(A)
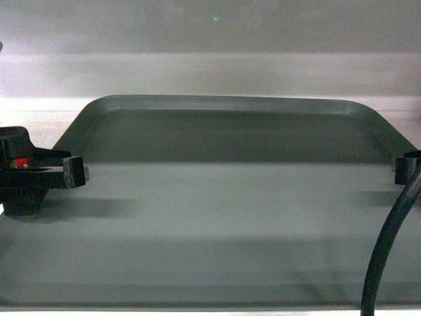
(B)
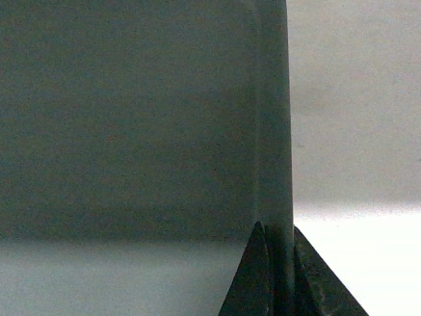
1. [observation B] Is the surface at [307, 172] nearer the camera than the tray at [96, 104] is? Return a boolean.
False
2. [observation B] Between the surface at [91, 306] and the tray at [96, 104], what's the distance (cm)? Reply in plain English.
The 3D distance between the surface at [91, 306] and the tray at [96, 104] comes to 6.4 cm.
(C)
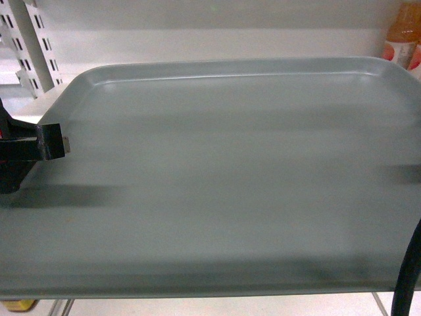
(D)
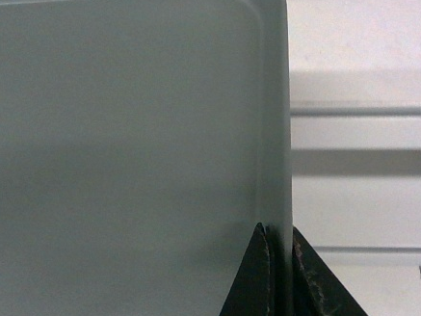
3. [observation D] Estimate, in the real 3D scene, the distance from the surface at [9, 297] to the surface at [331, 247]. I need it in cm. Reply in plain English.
The Euclidean distance from the surface at [9, 297] to the surface at [331, 247] measures 47.0 cm.
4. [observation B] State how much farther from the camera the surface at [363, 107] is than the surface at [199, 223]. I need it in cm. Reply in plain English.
The depth offset of the surface at [363, 107] relative to the surface at [199, 223] is 10.5 cm.
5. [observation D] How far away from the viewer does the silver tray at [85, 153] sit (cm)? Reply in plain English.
The silver tray at [85, 153] is at a depth of 12.5 cm.
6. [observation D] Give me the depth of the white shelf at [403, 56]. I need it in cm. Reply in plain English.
The picture puts the white shelf at [403, 56] at a depth of 29.1 cm.
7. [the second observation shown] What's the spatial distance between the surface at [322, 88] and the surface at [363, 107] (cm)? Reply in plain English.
The distance from the surface at [322, 88] to the surface at [363, 107] is 2.6 cm.
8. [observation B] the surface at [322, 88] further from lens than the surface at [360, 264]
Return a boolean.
True
